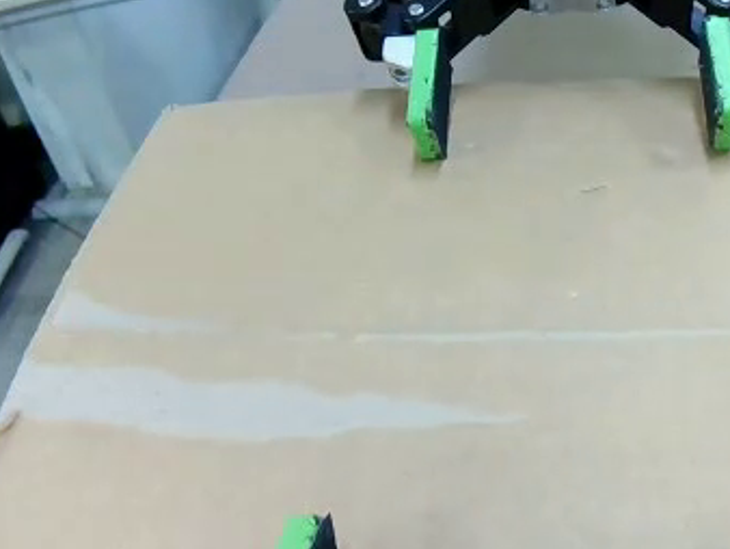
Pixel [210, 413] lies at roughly 19 cm from the camera.
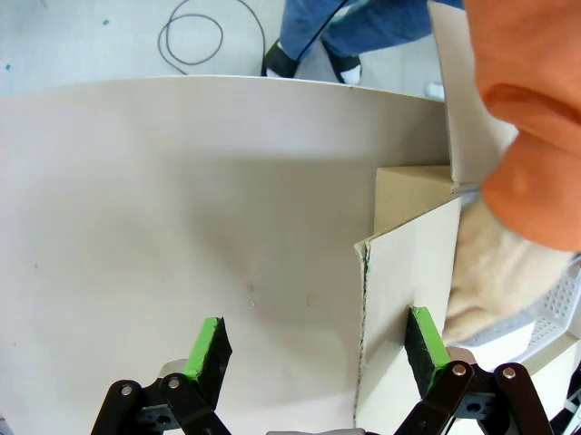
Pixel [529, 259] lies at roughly 15 cm from the camera.
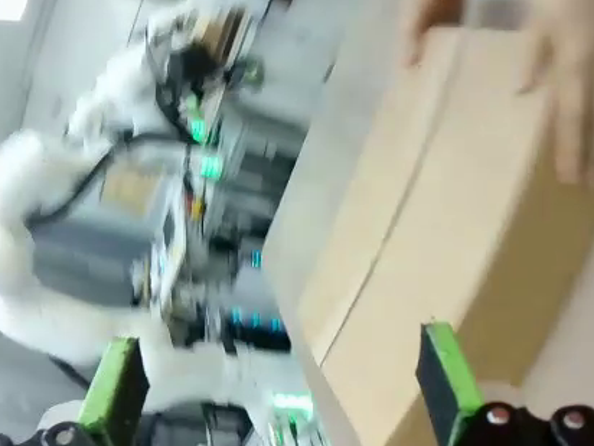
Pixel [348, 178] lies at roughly 81 cm from the camera.
